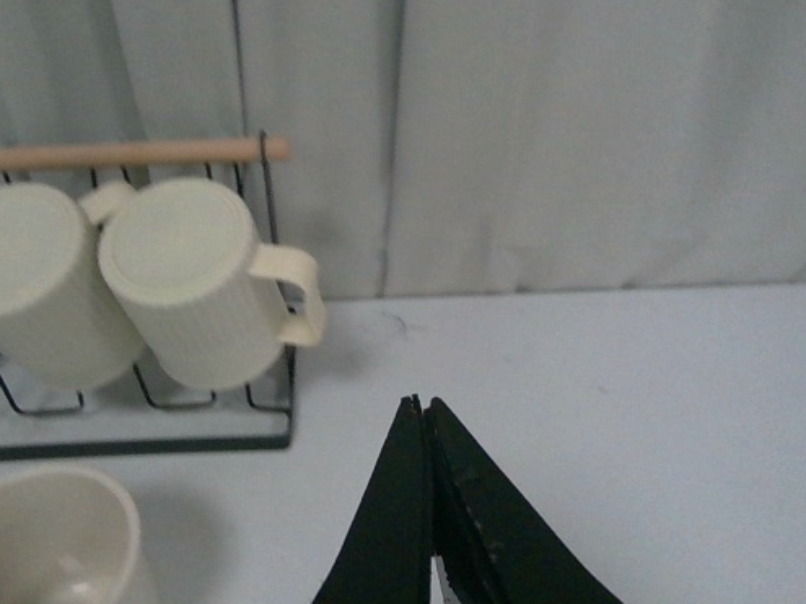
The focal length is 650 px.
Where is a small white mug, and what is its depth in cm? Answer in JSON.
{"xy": [184, 261], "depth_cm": 29.9}
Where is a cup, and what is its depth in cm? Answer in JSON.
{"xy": [33, 565], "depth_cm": 30.0}
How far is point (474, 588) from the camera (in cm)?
7.0
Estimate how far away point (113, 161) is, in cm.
35.2
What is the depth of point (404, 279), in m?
0.508
